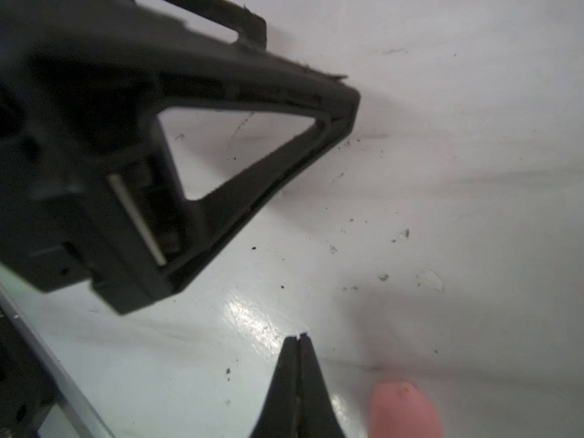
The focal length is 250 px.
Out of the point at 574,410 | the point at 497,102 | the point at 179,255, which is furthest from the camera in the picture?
the point at 497,102

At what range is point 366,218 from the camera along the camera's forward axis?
0.141 m

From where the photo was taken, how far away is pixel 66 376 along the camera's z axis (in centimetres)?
17.8

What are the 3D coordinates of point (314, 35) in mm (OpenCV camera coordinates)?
(15, -117, 164)

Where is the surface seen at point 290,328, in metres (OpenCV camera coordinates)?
(-0.001, 0.057, 0.144)

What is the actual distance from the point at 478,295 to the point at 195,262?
13.1cm

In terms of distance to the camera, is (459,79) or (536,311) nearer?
(536,311)

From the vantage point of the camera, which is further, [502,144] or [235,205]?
[502,144]

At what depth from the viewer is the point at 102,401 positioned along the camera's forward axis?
168 millimetres

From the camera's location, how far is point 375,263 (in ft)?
0.448

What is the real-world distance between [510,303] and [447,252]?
0.109ft

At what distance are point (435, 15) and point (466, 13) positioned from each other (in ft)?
0.055

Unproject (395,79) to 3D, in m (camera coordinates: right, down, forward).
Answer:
(0.062, -0.079, 0.146)

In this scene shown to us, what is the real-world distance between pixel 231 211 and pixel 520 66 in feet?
0.558

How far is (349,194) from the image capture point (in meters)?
0.145

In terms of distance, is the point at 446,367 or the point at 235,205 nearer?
the point at 235,205

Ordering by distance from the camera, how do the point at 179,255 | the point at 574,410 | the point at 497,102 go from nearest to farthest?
the point at 179,255, the point at 574,410, the point at 497,102

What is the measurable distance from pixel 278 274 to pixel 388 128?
0.103 m

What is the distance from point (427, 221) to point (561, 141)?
7.4 cm

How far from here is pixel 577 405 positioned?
0.360 feet

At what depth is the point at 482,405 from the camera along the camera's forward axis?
0.118 m

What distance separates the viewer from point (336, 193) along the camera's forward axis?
146 mm

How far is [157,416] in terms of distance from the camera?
6.18 inches
